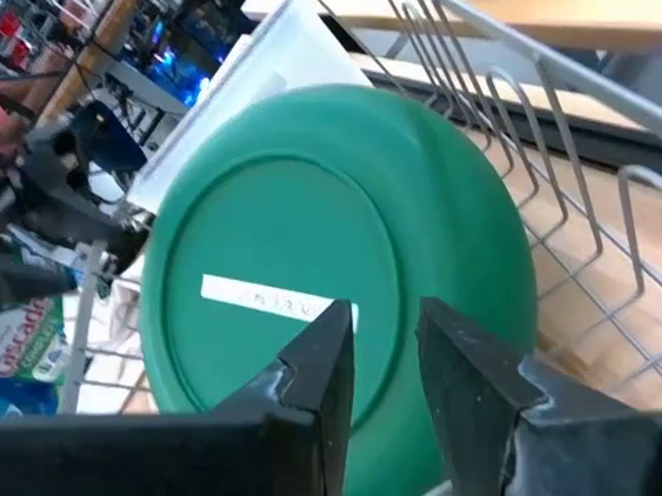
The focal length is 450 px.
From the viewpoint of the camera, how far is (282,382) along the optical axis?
0.065 m

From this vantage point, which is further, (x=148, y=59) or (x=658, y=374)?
(x=148, y=59)

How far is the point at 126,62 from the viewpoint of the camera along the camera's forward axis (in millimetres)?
2245

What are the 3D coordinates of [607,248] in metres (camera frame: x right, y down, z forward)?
(0.155, 0.000, 0.245)

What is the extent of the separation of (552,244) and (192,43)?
310.3 centimetres

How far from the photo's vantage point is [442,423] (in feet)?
0.293

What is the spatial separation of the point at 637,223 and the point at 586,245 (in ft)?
0.091

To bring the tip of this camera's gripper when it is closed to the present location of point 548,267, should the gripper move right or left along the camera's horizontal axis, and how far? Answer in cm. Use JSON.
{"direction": "right", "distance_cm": 11.7}

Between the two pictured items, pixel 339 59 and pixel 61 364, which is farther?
pixel 61 364

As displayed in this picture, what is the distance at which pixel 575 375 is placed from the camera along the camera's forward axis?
0.227 meters

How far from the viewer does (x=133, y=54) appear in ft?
8.298

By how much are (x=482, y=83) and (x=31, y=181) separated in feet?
1.128

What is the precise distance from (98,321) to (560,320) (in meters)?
0.557

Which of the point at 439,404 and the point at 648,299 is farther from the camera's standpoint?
the point at 648,299

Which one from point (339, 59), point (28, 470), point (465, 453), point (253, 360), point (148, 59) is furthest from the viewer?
point (148, 59)

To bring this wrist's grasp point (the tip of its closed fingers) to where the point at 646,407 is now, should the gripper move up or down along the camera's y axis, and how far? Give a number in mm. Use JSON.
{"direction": "down", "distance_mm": 54}

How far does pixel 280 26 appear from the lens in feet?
1.056

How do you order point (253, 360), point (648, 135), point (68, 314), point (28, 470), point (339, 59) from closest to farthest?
point (28, 470) < point (253, 360) < point (648, 135) < point (339, 59) < point (68, 314)

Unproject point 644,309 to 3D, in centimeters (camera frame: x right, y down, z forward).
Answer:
(15.8, 3.1, 21.9)

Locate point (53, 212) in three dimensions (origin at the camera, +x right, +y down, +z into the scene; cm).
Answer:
(-18.5, -2.3, 29.9)

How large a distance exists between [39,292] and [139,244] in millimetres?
494

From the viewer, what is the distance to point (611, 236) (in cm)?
24.3

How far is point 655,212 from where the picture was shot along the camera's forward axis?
0.774 feet

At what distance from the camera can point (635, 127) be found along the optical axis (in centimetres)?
25.5

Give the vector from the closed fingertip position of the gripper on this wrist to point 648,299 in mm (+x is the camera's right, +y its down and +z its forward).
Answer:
(147, 7, 111)

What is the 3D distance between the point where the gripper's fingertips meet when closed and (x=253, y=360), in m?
0.102

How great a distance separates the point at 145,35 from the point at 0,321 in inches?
105.74
